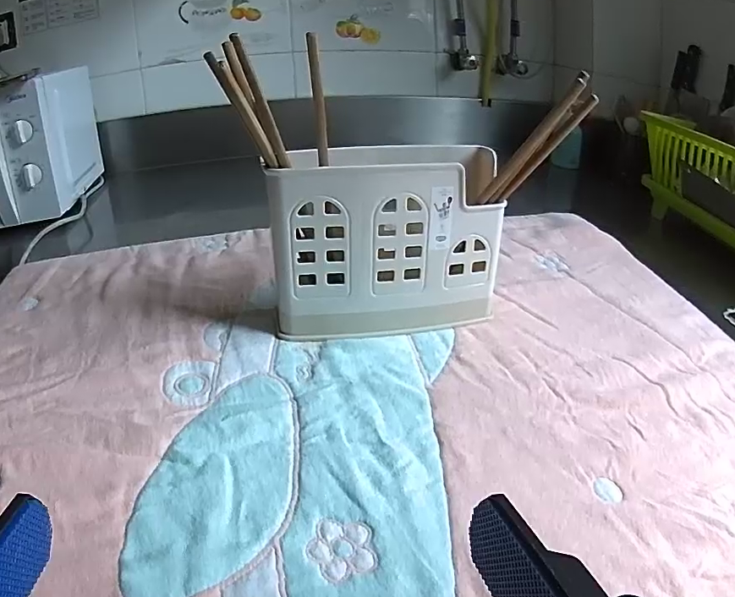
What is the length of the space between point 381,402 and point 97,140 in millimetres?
907

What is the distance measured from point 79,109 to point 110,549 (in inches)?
34.38

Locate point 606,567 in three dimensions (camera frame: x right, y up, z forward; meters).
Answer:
(0.141, -0.142, 0.243)

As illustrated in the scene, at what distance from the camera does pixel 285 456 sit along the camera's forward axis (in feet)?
1.026

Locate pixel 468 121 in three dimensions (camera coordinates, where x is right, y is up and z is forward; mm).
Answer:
(258, 427, 1204)

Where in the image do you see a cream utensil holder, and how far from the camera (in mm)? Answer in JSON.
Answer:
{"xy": [386, 245], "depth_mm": 404}

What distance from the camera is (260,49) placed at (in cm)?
103.4

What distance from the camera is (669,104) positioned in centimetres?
108.0

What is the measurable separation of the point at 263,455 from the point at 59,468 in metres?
0.136

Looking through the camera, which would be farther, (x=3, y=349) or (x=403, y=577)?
(x=3, y=349)

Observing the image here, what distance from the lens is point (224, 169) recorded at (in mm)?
1008

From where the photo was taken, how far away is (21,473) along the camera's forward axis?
272mm

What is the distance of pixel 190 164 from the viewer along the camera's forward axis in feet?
3.519

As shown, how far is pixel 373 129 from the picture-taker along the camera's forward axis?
1164 millimetres

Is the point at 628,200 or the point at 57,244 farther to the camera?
the point at 628,200

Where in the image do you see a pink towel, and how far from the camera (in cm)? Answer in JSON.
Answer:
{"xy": [552, 397], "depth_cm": 37.1}

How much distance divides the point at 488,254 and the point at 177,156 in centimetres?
86.0

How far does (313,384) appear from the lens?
1.238 ft

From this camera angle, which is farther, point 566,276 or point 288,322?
point 566,276
